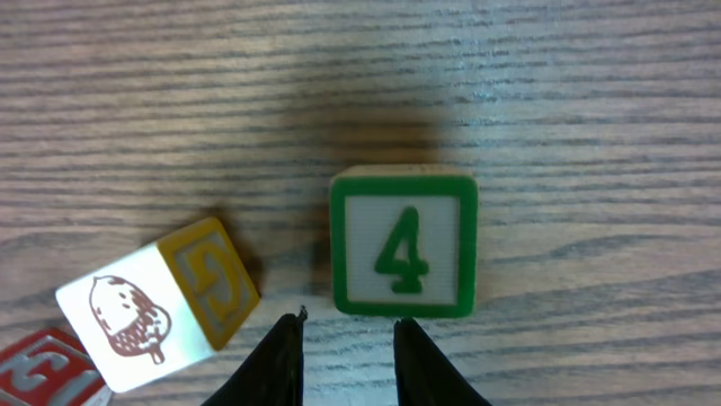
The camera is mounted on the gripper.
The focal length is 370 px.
If you set aside whichever of the number block at (403, 206) and the wooden cube at (49, 373) is farther from the camera, is the wooden cube at (49, 373) what remains?
=> No.
If this photo were flipped left-to-right, would the number block at (403, 206) be to the left or right of the wooden cube at (49, 373)?
=> Left.
An arm moving in from the image's left side grabs the first object it reaches horizontally. Which is it, the number block at (403, 206) or the wooden cube at (49, 373)?
=> The wooden cube.
